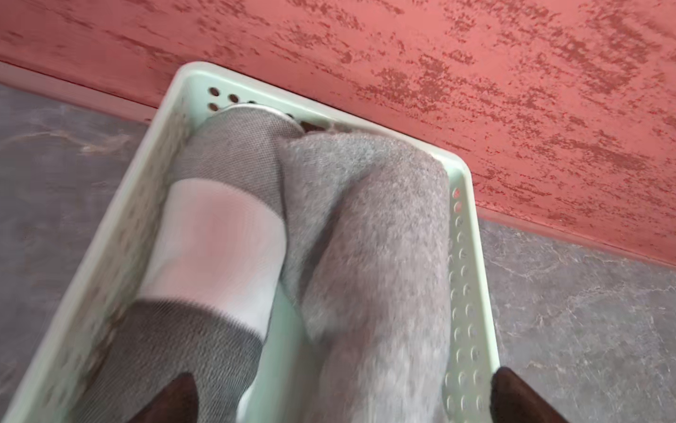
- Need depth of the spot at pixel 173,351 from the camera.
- 16.1 cm
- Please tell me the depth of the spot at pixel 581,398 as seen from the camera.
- 32.9 cm
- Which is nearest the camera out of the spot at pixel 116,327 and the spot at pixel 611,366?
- The spot at pixel 116,327
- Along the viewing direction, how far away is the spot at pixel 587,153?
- 32.4 cm
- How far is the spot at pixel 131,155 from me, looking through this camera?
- 27.5 cm
